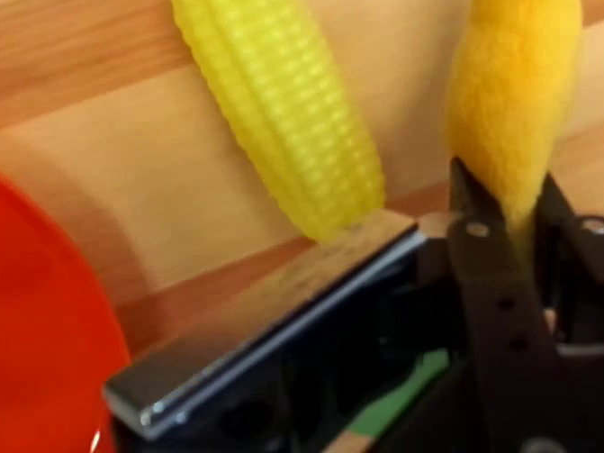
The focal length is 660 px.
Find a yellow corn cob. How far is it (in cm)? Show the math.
Position in the image: (244, 19)
Edges: (222, 111), (331, 55)
Span in the image = sqrt((331 - 222)**2 + (111 - 55)**2) = 123 px
Real span ~ 3.2 cm
Depth = focal length * real span / span in the image = 660 * 3.2 / 123 = 17.2 cm
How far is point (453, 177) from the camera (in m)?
0.164
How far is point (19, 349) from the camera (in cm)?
19.0
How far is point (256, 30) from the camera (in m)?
0.163
